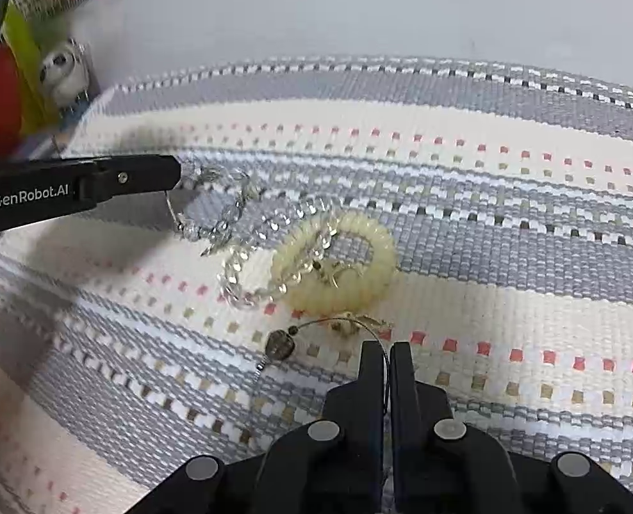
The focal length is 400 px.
### How far is the spot at pixel (371,189) from me, looking through this camera? [mm] No need to be exact. Answer in JSON.
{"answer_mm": 201}

### what is distance of the spot at pixel (559,335) to the camera
[mm] No need to be exact. Answer in JSON.
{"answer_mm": 129}

### What distance is there between the spot at pixel (195,326) and the spot at pixel (441,327)? [mm] No need to be exact. Answer in JSON.
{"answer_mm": 107}

### depth check: the spot at pixel (281,132) vs the spot at pixel (618,218), which is farther
Answer in JSON.
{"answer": "spot at pixel (281,132)"}

### Guess how far the spot at pixel (195,326) is from the lens. [mm] No need to be exact. Answer in JSON.
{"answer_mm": 172}

